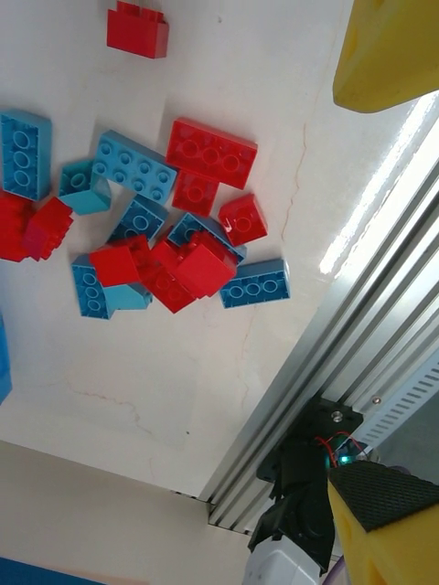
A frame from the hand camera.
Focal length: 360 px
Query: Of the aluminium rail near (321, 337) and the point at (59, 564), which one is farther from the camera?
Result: point at (59, 564)
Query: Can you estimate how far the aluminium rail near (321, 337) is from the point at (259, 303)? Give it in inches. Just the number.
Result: 3.2
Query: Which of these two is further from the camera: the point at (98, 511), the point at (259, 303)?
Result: point at (98, 511)
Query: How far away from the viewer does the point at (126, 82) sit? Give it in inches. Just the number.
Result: 10.4
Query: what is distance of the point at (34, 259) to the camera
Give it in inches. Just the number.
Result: 13.2
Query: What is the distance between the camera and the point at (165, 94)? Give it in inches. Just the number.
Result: 10.5
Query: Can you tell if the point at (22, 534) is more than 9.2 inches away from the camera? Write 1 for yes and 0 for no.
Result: 1
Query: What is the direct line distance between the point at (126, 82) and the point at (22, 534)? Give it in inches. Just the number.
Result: 26.5
